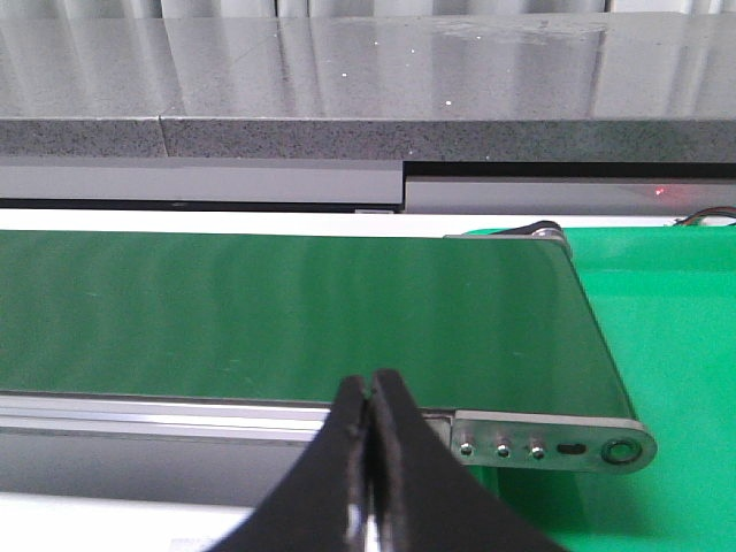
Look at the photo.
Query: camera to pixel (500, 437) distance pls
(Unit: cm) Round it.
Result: Depth: 24 cm.
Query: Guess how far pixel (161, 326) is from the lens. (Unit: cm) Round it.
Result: I'd estimate 30 cm.
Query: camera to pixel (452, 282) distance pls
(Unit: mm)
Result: Depth: 325 mm.
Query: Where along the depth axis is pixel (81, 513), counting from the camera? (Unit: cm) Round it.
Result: Estimated at 29 cm.
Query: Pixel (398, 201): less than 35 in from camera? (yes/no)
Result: Yes
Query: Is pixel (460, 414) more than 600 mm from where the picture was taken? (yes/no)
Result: No
